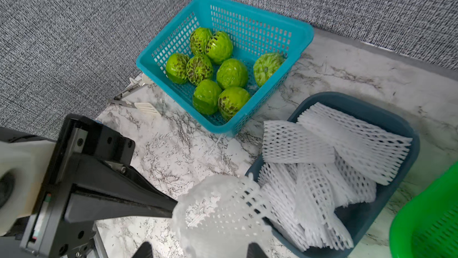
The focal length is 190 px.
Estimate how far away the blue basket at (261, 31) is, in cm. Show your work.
Physical size ≈ 26.1 cm
Opposite edges: (179, 103), (263, 10)
Size in pixels = √((263 - 179)² + (103 - 10)²) = 125 px
Distance = focal length × physical size / size in pixels = 190 × 26.1 / 125 = 39.7 cm
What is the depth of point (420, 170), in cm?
29.4
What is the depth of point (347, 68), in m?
0.402
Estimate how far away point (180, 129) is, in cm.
50.1
